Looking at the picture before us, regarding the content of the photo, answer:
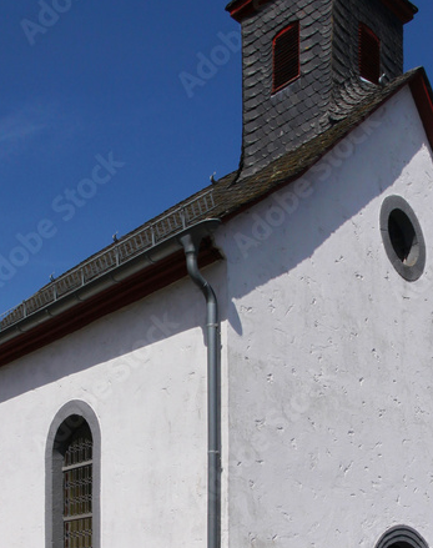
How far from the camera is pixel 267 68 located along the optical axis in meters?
13.1

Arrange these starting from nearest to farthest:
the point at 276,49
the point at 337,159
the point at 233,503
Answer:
the point at 233,503, the point at 337,159, the point at 276,49

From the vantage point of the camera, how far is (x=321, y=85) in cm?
1205

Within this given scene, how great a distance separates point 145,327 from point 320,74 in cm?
450

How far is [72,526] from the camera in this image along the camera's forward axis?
35.6ft

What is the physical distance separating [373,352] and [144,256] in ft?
10.2

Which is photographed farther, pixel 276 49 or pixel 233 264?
pixel 276 49

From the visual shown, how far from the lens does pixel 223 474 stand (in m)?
8.66

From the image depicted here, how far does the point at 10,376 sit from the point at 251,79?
212 inches

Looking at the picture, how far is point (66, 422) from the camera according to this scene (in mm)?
11024

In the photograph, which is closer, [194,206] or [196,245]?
[196,245]

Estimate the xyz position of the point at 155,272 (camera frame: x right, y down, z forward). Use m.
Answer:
(-0.62, -0.02, 9.40)

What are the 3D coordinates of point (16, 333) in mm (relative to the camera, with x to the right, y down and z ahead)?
(-2490, 738, 11599)

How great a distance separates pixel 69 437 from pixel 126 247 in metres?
3.51

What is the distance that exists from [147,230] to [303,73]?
3.49 meters

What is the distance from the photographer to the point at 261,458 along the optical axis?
29.5ft

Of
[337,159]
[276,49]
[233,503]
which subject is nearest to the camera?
[233,503]

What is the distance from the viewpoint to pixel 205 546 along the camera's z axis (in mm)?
8625

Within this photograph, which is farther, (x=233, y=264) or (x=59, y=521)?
(x=59, y=521)

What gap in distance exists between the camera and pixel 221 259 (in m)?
9.00

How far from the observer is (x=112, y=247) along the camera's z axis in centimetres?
1583

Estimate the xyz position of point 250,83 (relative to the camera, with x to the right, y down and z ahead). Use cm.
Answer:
(49, -279, 1330)

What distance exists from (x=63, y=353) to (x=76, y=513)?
1864 millimetres
